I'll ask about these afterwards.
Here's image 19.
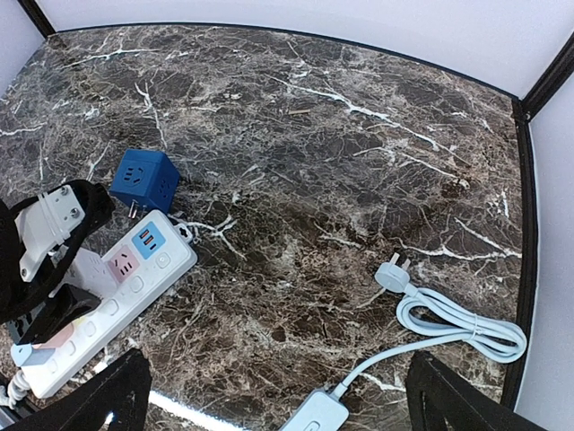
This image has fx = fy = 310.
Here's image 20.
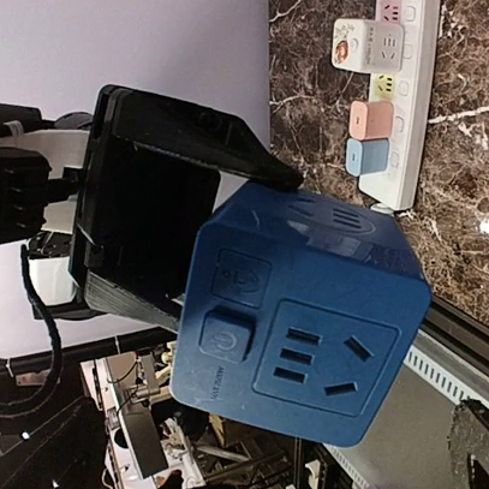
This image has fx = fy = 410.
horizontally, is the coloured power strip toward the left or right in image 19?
left
